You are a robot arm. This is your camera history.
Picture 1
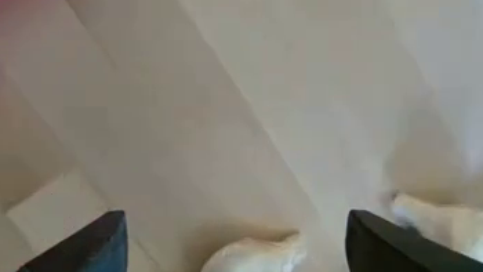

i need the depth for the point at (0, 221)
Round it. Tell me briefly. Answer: Depth: 23 centimetres.
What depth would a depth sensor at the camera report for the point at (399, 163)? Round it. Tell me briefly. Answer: Approximately 28 centimetres.
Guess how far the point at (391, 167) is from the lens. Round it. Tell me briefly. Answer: About 28 centimetres.
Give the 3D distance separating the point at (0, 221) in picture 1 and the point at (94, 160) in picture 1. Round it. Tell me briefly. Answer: ~6 centimetres
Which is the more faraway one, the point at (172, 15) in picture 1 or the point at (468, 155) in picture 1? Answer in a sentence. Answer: The point at (468, 155) in picture 1 lies farther out.
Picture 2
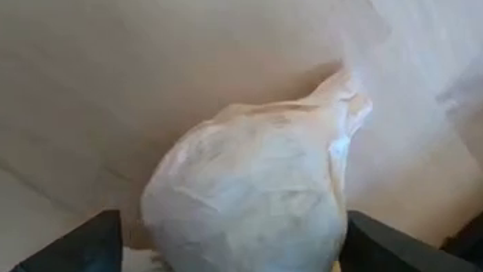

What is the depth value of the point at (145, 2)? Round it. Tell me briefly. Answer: Depth: 10 centimetres.
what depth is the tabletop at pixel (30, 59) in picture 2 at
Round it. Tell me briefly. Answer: Roughly 10 centimetres.
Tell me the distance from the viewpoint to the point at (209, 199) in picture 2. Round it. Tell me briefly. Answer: Somewhere near 9 centimetres.
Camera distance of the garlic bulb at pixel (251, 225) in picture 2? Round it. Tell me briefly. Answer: About 9 centimetres.
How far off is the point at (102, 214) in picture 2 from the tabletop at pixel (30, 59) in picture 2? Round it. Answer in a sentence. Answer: They're about 4 centimetres apart.
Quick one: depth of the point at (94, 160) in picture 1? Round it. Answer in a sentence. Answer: It's about 24 centimetres away.
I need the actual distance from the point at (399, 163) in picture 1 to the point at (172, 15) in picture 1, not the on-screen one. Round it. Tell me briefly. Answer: Roughly 16 centimetres.
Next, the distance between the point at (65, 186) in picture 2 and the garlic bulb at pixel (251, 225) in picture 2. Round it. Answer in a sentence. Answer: That's roughly 5 centimetres.
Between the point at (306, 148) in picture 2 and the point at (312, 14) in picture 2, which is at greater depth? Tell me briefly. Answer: Farther: the point at (312, 14) in picture 2
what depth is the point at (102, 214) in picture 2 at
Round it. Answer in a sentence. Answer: The camera is 10 centimetres from the point at (102, 214) in picture 2.
